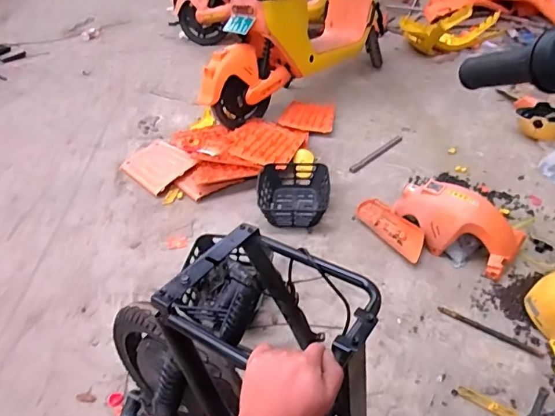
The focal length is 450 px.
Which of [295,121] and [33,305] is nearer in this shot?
[33,305]

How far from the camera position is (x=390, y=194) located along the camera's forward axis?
6.553ft

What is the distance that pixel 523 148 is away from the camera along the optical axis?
2342mm

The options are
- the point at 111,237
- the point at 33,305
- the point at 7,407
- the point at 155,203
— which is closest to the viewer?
the point at 7,407

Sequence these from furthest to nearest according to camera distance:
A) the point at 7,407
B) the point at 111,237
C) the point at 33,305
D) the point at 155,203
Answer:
the point at 155,203 > the point at 111,237 > the point at 33,305 > the point at 7,407

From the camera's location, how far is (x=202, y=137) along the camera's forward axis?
241.6 cm

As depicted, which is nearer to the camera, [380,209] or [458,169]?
[380,209]

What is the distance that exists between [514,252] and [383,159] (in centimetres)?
82.1

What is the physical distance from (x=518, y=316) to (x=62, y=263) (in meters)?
1.598

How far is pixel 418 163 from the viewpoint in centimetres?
226.8

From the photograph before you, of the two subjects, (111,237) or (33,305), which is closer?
(33,305)

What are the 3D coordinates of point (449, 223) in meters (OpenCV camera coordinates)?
(0.634, 0.057, 1.648)

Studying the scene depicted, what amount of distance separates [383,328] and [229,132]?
1.463 metres

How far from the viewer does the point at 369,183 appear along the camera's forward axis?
6.814 ft

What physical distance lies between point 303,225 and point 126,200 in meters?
0.817

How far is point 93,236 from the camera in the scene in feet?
5.904

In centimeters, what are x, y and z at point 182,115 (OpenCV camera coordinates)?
(-60.4, -59.1, 283.4)

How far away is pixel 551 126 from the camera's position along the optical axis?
2326 mm

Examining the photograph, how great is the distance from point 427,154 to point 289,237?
1.003 m

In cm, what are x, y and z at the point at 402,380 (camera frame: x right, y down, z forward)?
(35.4, 49.0, 126.3)

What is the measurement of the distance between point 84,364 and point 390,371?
90.1 cm

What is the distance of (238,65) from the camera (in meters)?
2.341

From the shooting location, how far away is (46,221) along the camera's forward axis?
1.885 meters
